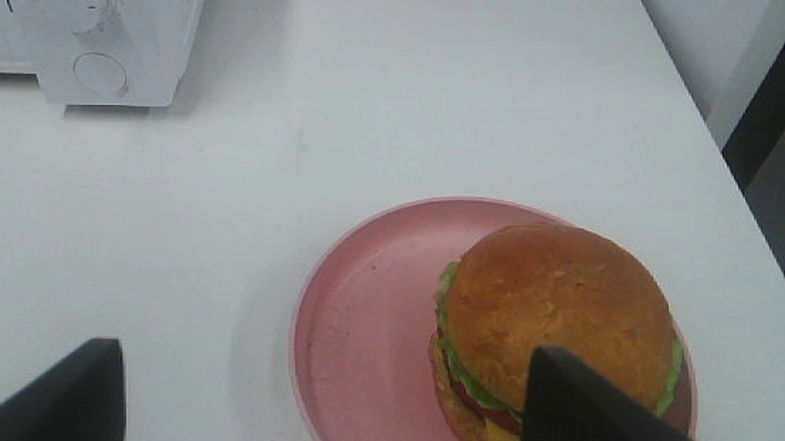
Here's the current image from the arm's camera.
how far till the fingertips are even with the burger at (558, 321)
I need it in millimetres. 144 mm.
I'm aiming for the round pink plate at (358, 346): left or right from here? Right.
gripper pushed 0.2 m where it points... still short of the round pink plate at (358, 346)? Yes.
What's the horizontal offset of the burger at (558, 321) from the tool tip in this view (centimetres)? Right 9.3 cm.
